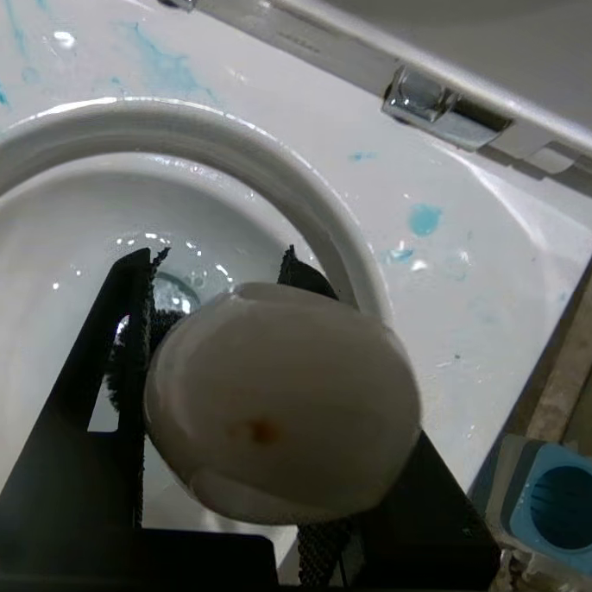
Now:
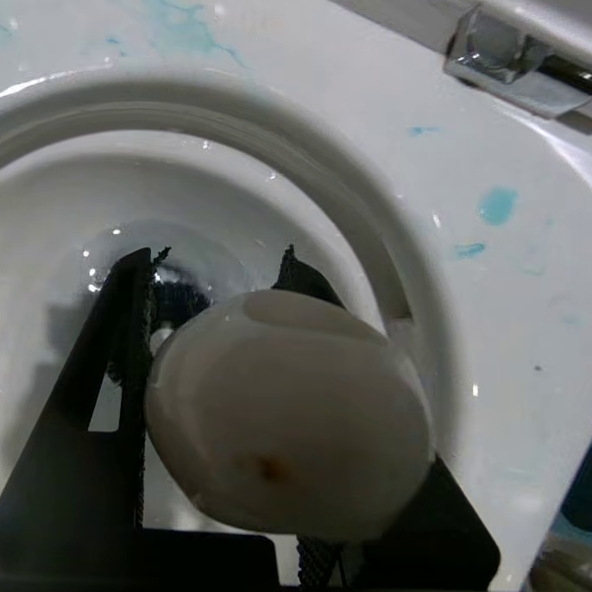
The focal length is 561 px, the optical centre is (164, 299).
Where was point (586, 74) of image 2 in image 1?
[490, 116]
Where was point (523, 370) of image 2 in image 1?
[445, 358]
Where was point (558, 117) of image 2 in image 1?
[478, 150]
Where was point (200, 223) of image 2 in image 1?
[194, 234]
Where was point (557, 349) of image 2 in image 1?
[476, 342]
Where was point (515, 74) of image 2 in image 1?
[437, 114]
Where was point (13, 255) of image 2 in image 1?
[34, 253]
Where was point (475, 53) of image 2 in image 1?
[405, 97]
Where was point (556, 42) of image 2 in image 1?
[461, 90]
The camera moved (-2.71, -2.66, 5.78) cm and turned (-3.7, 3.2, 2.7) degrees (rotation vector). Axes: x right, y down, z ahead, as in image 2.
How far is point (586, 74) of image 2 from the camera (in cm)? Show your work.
Same point in image 1: (490, 116)
Lens distortion: small
With the camera's turn undone = (490, 116) rotated by (3.7, -3.2, -2.7) degrees = (447, 67)
Disparity in x = 447 - 586 = -139 px
Pixels from centre = 447 - 164 = 283 px
Depth = (focal length * move right - pixels from centre * move ahead) / disparity = (561 * (-2.71) - 283 * 5.78) / (-139) = (-1520.31 - 1635.74) / (-139) = -3156.05 / (-139) = 22.7 cm
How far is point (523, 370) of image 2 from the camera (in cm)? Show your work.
Same point in image 1: (445, 358)
Lens distortion: small
With the camera's turn undone = (445, 358) rotated by (3.7, -3.2, -2.7) degrees = (407, 308)
Disparity in x = 407 - 523 = -116 px
Pixels from centre = 407 - 164 = 243 px
Depth = (focal length * move right - pixels from centre * move ahead) / disparity = (561 * (-2.71) - 243 * 5.78) / (-116) = (-1520.31 - 1404.54) / (-116) = -2924.85 / (-116) = 25.2 cm
